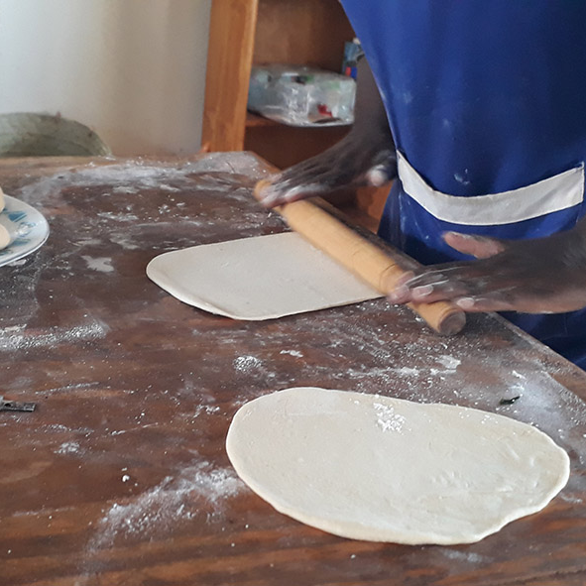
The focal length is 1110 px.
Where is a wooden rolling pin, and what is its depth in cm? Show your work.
Position in the image: (362, 257)
Edges: (257, 183), (461, 328)
Span in the image = √((461 - 257)² + (328 - 183)²) = 250 px
Physical span ≈ 23.3 cm
Depth = focal length · physical span / span in the image = 1110 · 23.3 / 250 = 103.5 cm
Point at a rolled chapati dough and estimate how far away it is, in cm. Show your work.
Position in the image: (394, 465)
Edges: (227, 447), (563, 483)
Span in the image = √((563 - 227)² + (483 - 447)²) = 338 px
Physical span ≈ 23.2 cm
Depth = focal length · physical span / span in the image = 1110 · 23.2 / 338 = 76.2 cm
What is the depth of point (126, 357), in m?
0.845
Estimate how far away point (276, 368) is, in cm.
85.4
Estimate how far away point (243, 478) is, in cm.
73.1
